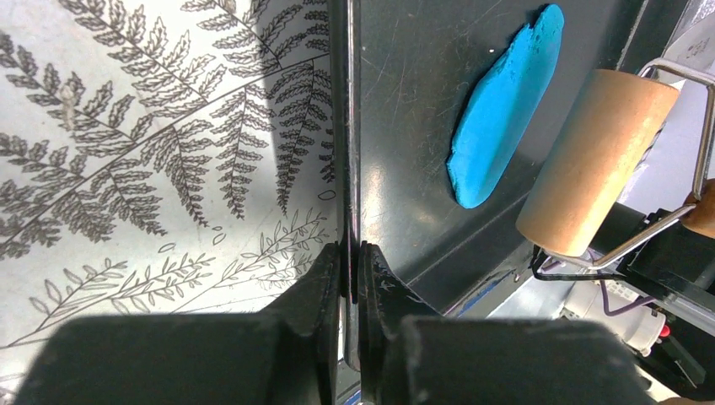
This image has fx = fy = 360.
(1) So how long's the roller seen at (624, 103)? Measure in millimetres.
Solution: 97 millimetres
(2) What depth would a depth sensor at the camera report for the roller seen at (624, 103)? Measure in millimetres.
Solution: 173 millimetres
